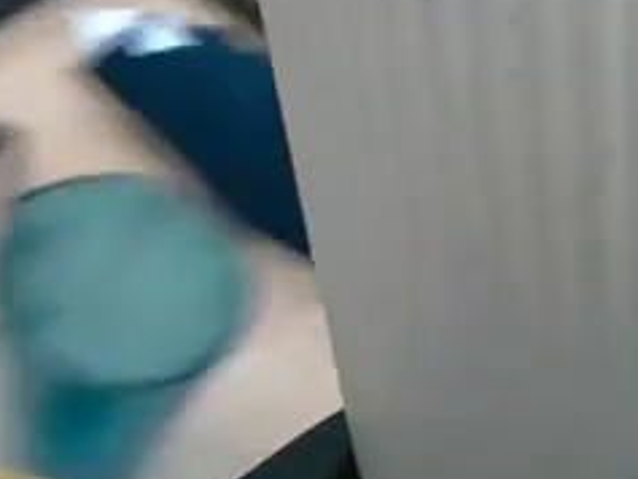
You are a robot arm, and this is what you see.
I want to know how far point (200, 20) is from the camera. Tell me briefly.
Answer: About 0.732 metres from the camera.
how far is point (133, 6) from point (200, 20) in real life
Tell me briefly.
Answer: Somewhere around 0.048 metres.
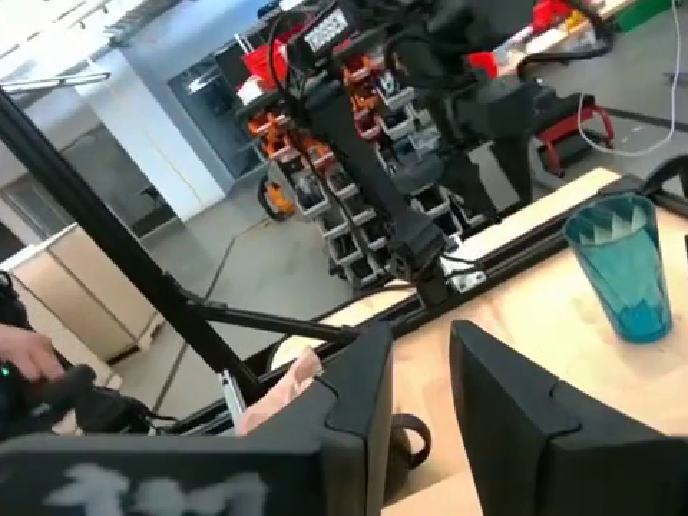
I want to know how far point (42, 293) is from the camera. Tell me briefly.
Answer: About 3.476 metres from the camera.
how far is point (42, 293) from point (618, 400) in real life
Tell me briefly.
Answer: Somewhere around 3.904 metres.
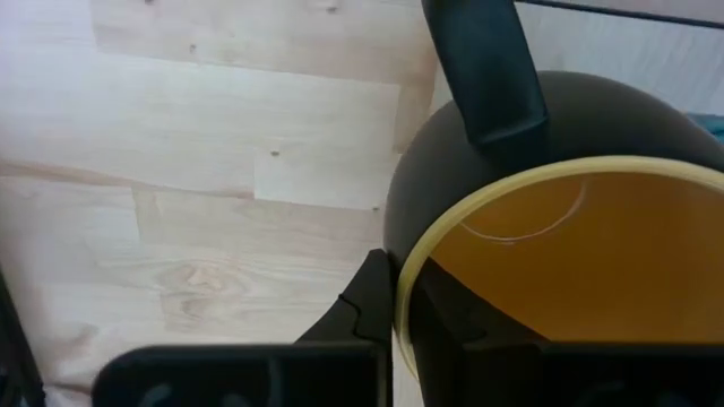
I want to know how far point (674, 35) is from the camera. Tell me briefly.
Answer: About 0.191 metres from the camera.
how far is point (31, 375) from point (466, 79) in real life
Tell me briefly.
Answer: Somewhere around 0.465 metres.
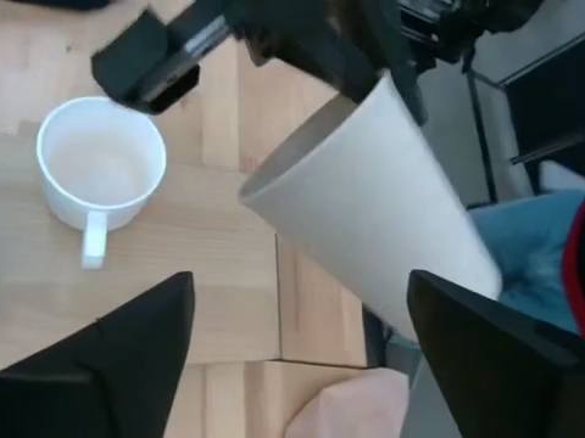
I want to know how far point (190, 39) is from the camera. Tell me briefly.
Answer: About 0.157 metres from the camera.
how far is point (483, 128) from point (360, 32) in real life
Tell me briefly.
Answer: Somewhere around 2.603 metres.
